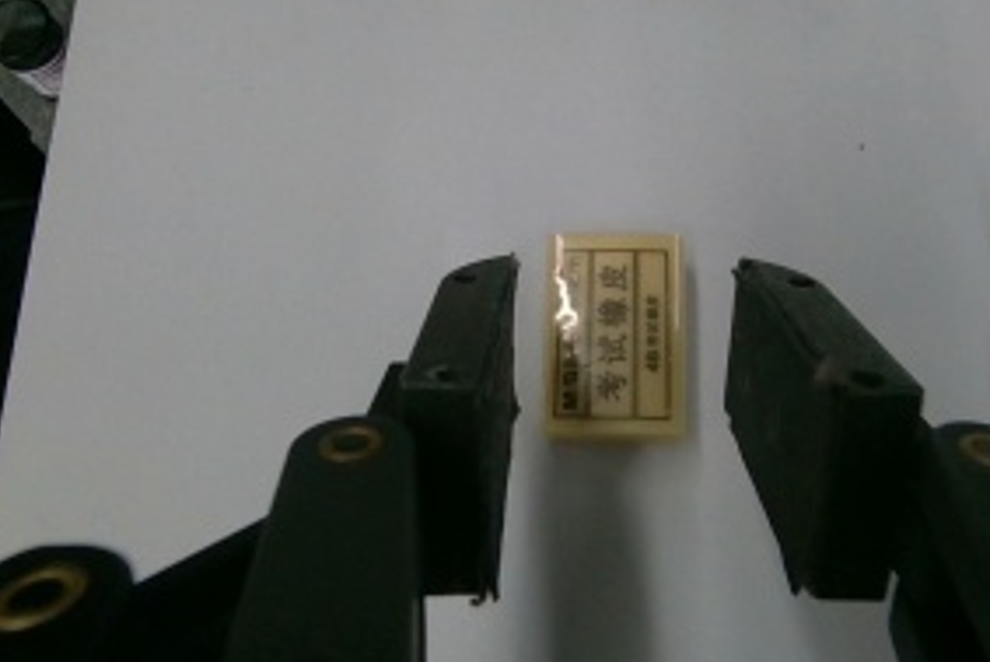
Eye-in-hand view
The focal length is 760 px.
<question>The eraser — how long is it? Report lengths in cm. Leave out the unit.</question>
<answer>3.2</answer>
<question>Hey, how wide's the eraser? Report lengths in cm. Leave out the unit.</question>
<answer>2.2</answer>
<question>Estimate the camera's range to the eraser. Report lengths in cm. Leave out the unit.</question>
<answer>12.1</answer>
